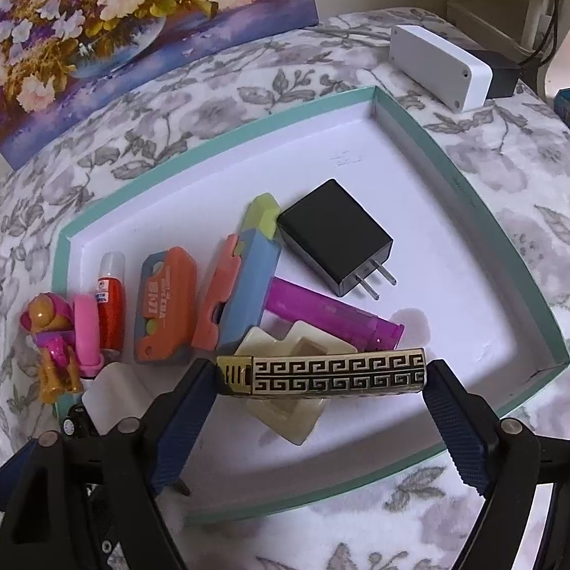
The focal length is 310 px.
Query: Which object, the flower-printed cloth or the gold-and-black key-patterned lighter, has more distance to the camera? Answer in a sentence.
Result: The flower-printed cloth is further away.
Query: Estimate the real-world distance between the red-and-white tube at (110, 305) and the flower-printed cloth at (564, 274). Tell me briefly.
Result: Around 0.305 meters, point to point.
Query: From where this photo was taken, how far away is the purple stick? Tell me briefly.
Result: Roughly 0.158 meters.
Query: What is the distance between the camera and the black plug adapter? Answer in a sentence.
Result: The black plug adapter sits about 0.159 meters away.
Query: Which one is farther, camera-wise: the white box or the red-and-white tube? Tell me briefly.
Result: The white box, I'd say.
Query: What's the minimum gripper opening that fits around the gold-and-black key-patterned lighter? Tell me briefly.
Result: Just about 0.016 meters.
